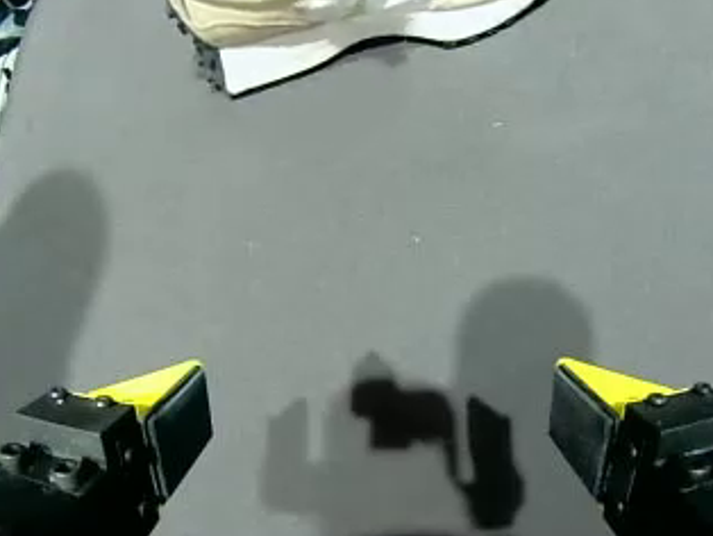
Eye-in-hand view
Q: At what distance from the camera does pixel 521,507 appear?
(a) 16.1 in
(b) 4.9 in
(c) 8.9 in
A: (c)
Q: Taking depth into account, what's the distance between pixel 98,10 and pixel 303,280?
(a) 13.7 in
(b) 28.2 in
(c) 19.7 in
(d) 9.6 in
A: (a)
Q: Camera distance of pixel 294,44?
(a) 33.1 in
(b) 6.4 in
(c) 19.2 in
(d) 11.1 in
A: (d)
